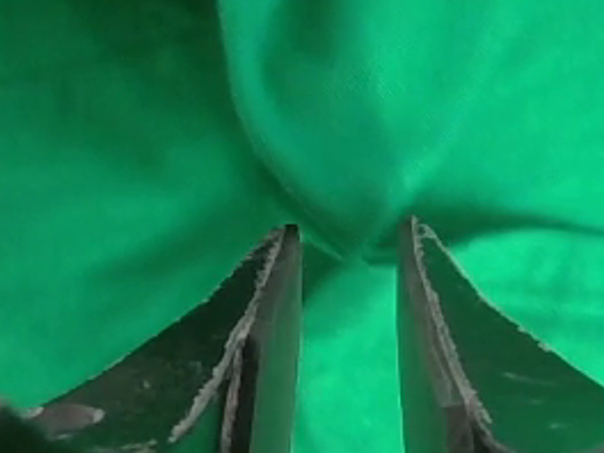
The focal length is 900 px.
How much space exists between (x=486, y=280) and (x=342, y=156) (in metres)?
0.070

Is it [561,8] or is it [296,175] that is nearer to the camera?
[296,175]

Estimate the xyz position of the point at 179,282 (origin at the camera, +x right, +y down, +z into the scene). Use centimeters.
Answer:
(-2.3, 1.0, 17.5)

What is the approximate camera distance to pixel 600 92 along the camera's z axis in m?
0.215

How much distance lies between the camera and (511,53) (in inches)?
7.82

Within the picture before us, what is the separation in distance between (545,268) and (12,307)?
0.126m

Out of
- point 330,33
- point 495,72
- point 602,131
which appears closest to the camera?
point 330,33

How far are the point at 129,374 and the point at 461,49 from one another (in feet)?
0.303

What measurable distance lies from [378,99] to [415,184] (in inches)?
0.74

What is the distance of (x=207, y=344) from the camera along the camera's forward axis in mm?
97

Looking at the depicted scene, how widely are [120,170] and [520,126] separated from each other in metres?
0.095

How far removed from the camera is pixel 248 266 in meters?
0.125

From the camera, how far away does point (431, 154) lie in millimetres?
163

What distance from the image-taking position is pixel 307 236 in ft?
0.577

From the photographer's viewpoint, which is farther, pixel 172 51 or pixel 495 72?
pixel 495 72

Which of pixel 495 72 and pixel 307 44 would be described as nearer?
pixel 307 44

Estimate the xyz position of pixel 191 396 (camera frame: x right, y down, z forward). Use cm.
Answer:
(-1.0, 1.5, 8.3)

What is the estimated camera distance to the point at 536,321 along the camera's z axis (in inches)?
8.87

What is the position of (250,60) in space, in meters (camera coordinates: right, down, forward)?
(-0.008, -0.028, 0.148)

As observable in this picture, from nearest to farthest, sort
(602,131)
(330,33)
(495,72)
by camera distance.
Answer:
(330,33) → (495,72) → (602,131)

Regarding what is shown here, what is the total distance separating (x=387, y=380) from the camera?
0.208m

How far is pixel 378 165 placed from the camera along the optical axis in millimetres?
160

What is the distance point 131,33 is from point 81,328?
5.5 cm
